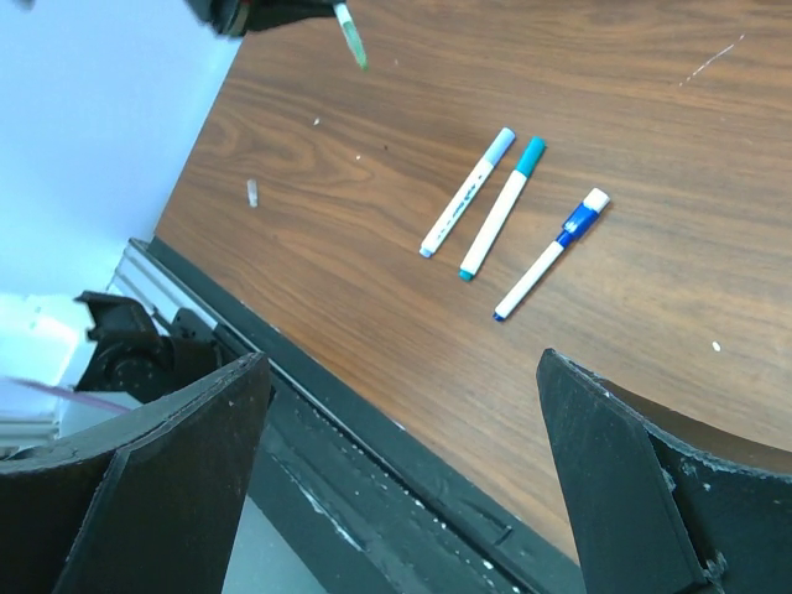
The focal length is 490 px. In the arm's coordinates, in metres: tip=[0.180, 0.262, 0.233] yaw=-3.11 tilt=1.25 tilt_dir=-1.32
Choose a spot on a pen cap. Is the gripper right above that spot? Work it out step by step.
Pen cap: pixel (501, 142)
Going straight down, the gripper lands at: (585, 413)
Error right in the picture: about -0.037 m
Error up in the picture: about 0.215 m
Picture right, in the arm's axes = (cos(yaw), sin(yaw)) = (cos(-3.11), sin(-3.11)) = (-1.000, -0.032)
Picture up, in the arm's axes = (-sin(yaw), cos(yaw)) = (0.032, -1.000)
Move = error right * picture right + error up * picture up = -0.037 * (-1.000, -0.032) + 0.215 * (0.032, -1.000) = (0.044, -0.214) m
Target = tip + move = (0.180, 0.262) + (0.044, -0.214) = (0.224, 0.048) m
Distance to move = sqrt(0.044^2 + (-0.214)^2) = 0.218 m
Lined up (within 0.02 m)? 0.218 >= 0.02, so no
